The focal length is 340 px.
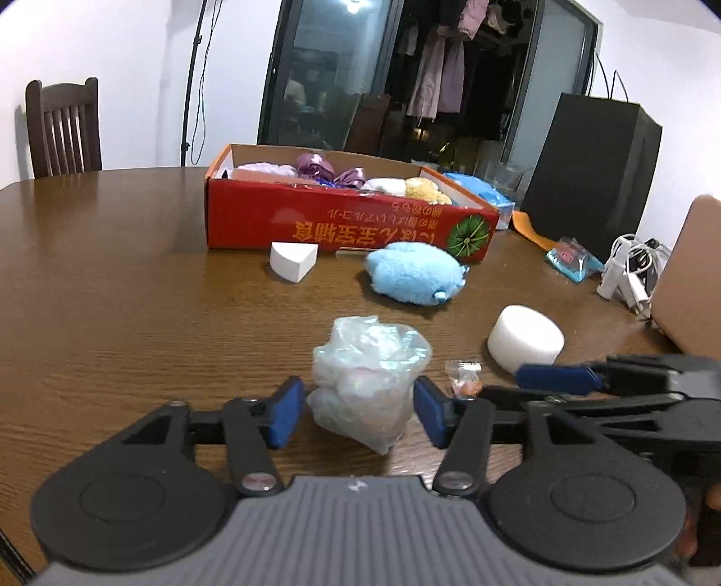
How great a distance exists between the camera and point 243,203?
0.933 ft

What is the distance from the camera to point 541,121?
2.014 meters

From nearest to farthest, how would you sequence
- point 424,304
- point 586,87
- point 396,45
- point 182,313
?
point 182,313 < point 424,304 < point 586,87 < point 396,45

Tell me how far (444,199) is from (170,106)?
173.2 cm

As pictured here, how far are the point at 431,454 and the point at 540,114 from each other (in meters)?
2.685

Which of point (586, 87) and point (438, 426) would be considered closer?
point (438, 426)

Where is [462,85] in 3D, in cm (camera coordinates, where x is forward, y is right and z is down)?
(259.0, 96.8, -203.3)

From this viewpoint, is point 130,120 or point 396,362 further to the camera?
point 130,120

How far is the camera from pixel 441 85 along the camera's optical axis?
8.602 feet

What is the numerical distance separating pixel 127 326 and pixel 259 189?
162mm

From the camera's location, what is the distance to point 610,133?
426 mm

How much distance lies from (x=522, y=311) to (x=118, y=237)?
40.7 centimetres

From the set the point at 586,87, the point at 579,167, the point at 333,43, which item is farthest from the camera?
the point at 586,87

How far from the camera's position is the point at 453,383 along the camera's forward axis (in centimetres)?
21.7

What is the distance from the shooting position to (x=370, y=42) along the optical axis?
5.160 feet

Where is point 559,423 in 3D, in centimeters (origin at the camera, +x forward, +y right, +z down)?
(8.0, 5.7, 3.5)

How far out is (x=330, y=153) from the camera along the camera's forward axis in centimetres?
48.8

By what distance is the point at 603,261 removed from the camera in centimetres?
48.2

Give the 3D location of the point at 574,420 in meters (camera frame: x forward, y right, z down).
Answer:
(0.078, 0.062, 0.034)

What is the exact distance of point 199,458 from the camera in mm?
135

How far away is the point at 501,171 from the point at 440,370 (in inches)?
22.49

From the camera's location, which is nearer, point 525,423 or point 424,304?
point 525,423

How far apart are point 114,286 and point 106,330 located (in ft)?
0.189
